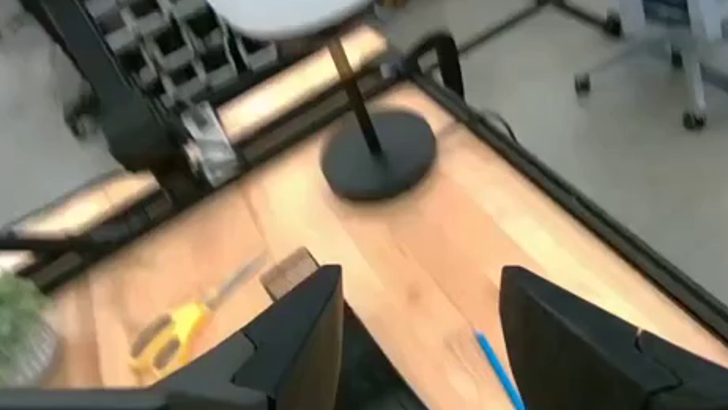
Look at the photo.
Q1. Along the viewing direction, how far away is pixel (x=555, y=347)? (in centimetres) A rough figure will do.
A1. 8 centimetres

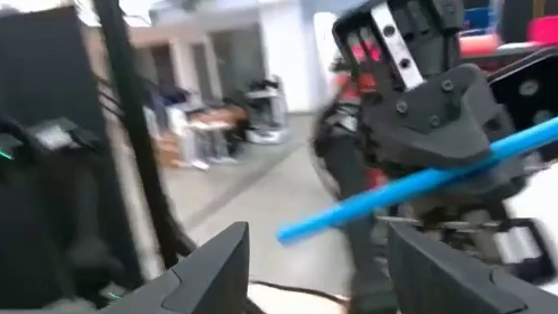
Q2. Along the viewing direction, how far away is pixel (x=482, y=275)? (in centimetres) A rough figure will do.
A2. 7 centimetres

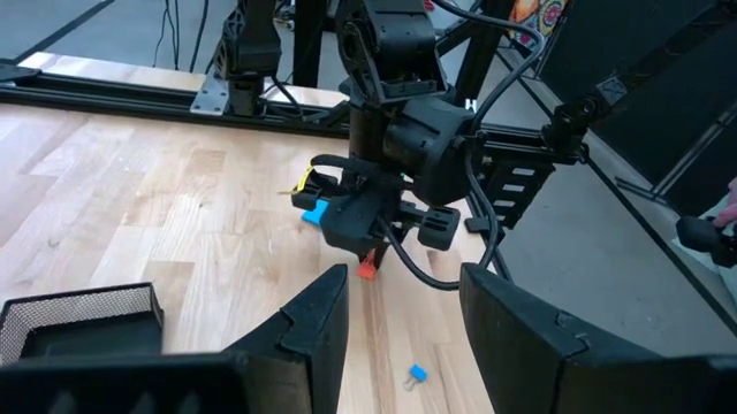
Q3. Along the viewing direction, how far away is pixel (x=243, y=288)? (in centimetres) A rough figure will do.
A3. 40 centimetres

